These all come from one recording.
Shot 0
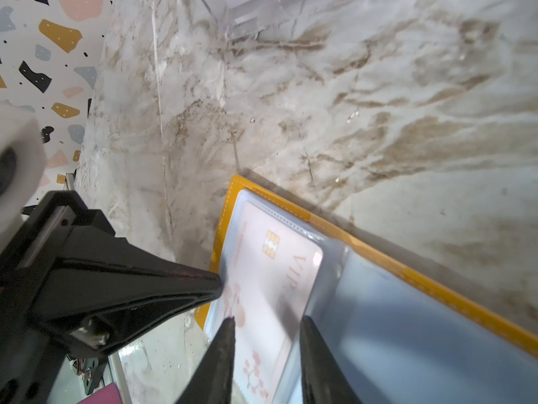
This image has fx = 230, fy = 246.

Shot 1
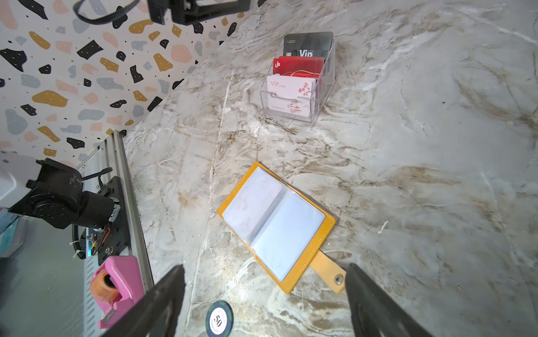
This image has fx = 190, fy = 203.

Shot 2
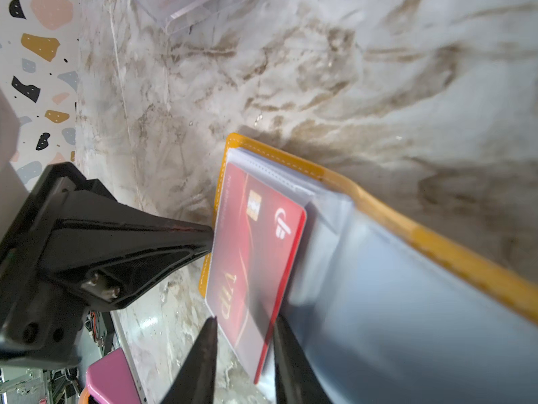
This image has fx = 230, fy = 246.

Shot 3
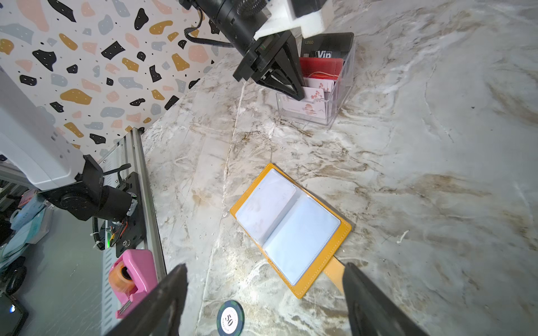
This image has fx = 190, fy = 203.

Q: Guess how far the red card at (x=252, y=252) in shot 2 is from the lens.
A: 9.6 cm
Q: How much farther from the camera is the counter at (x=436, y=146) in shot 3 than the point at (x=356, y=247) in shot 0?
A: 13.8 cm
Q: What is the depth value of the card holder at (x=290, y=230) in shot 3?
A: 25.4 cm
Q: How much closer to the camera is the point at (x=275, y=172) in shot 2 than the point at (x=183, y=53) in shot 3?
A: 49.5 cm
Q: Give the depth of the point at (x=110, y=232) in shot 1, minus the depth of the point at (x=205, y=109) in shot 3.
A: -11.0 cm
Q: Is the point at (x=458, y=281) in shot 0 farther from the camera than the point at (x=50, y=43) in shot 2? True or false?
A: False
